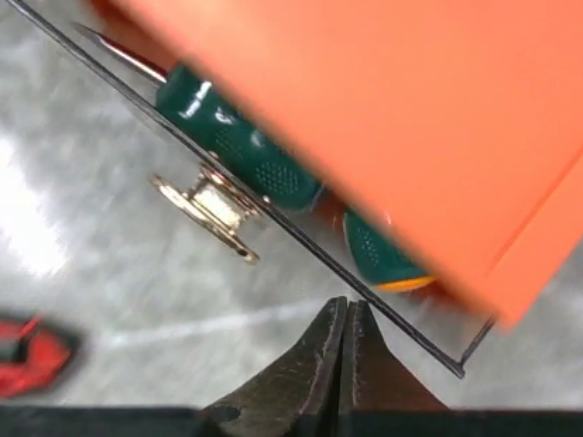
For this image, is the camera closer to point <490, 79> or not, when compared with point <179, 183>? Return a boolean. True
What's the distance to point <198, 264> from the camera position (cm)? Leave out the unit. 28.1
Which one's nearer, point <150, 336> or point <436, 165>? point <436, 165>
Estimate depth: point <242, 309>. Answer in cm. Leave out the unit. 28.0
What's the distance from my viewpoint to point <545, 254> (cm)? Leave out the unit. 13.6
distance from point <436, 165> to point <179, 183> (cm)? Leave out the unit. 17.1
